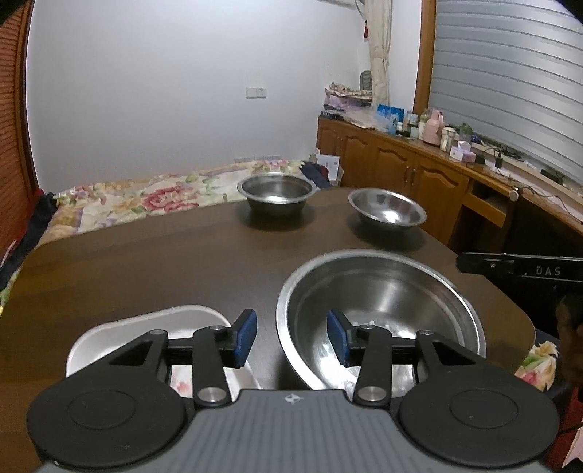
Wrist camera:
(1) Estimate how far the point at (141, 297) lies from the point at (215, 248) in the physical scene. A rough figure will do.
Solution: ~5 inches
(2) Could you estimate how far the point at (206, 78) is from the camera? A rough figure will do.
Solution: ~62 inches
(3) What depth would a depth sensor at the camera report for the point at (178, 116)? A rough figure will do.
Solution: ~65 inches
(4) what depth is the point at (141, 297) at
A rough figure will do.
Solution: ~10 inches
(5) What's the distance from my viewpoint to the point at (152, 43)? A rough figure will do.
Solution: ~49 inches
